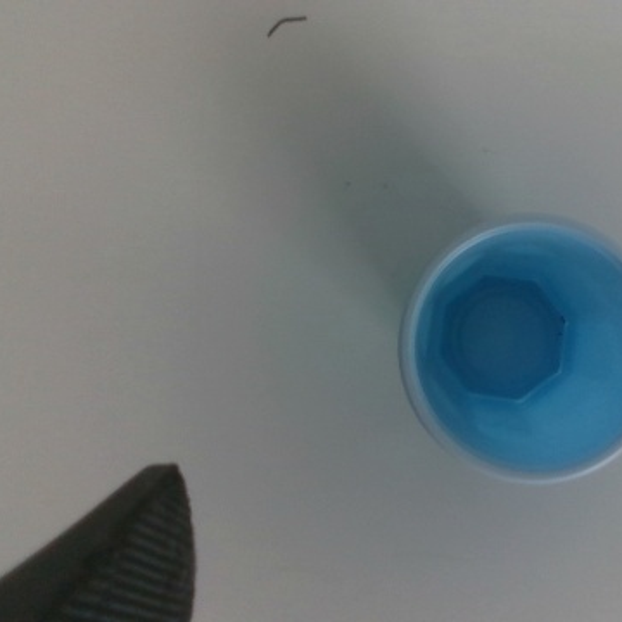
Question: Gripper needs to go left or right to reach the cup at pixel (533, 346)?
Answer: right

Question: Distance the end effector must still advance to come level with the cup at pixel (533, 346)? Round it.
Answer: ~16 centimetres

